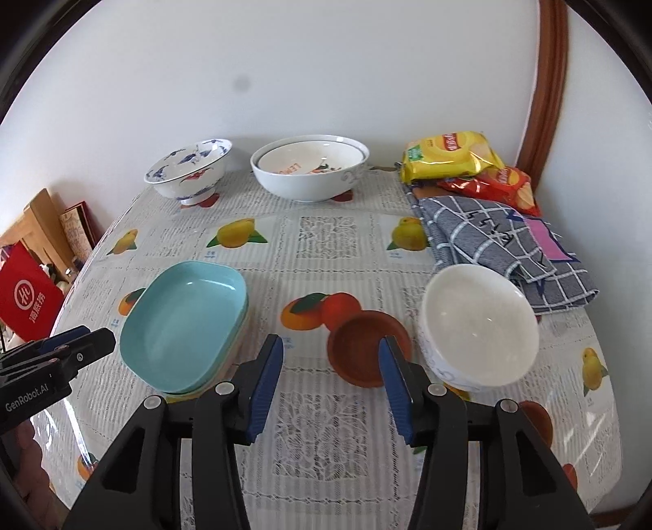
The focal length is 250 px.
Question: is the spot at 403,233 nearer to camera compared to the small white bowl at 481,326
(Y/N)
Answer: N

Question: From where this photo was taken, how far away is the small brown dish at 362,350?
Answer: Around 21.5 cm

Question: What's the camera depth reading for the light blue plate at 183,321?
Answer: Around 23.8 cm

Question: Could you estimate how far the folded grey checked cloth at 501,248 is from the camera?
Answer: Around 21.5 cm

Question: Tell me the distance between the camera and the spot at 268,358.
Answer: Around 9.5 cm

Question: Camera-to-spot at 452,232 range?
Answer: Around 26.7 cm

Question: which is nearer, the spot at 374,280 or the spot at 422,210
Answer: The spot at 374,280

